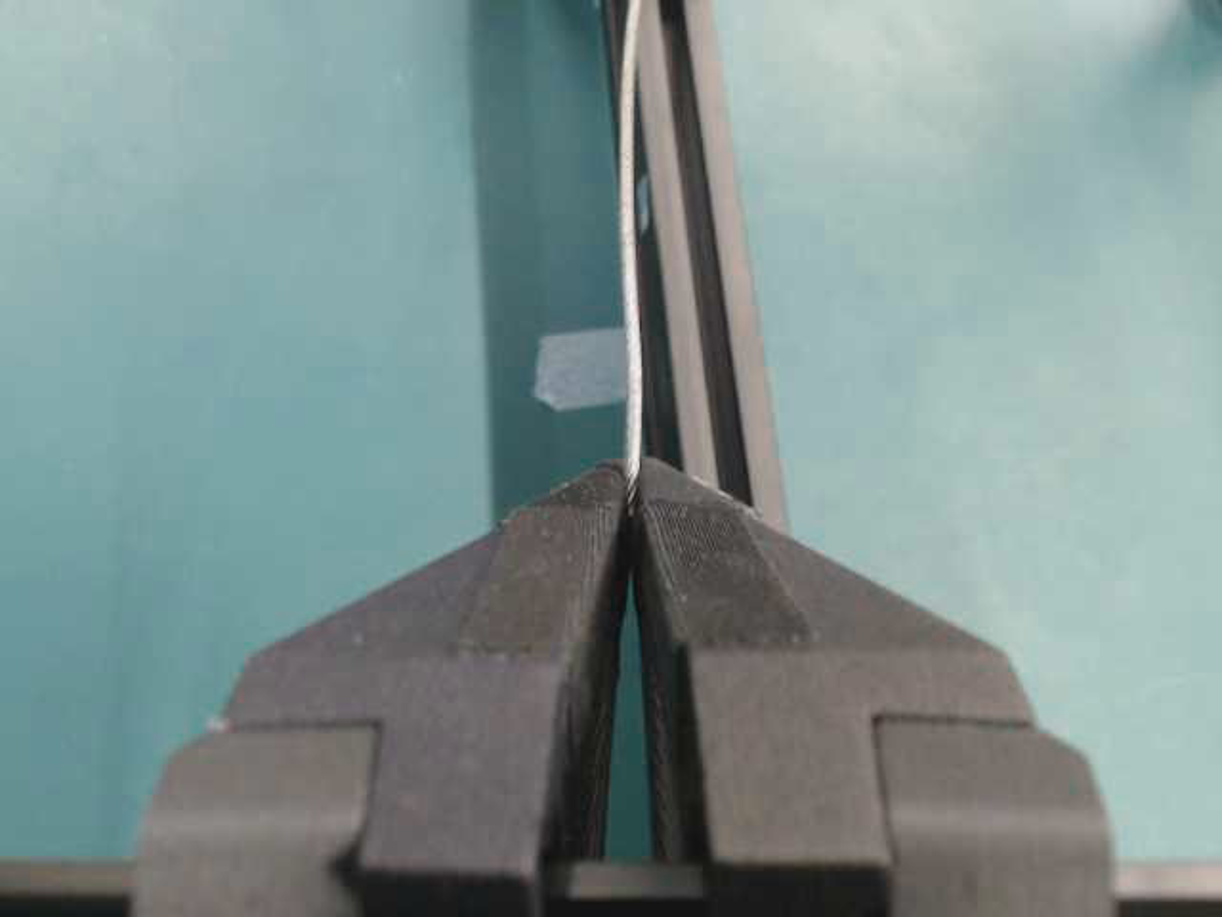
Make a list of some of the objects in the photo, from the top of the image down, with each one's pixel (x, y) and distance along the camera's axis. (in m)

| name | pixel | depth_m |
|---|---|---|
| white tape piece | [575, 371] | 0.264 |
| metal extrusion rail | [709, 415] | 0.230 |

